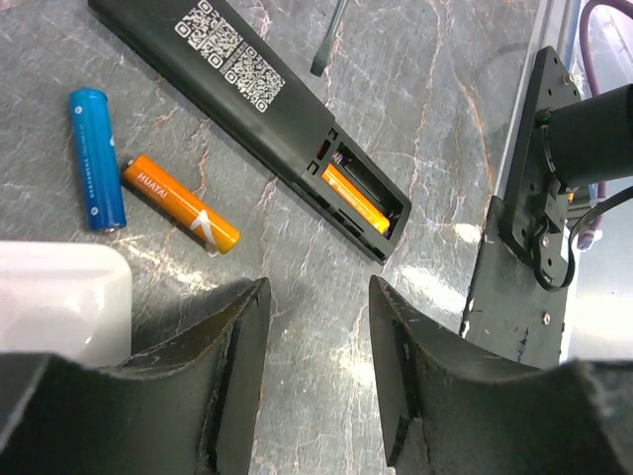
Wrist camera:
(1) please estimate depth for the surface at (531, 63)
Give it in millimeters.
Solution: 329
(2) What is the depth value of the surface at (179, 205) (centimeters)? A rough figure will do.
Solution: 13
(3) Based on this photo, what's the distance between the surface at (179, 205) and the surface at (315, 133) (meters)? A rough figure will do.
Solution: 0.06
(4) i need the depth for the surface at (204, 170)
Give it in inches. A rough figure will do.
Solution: 6
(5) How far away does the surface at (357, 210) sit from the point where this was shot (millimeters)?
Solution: 175
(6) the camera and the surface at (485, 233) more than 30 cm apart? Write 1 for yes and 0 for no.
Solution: 0
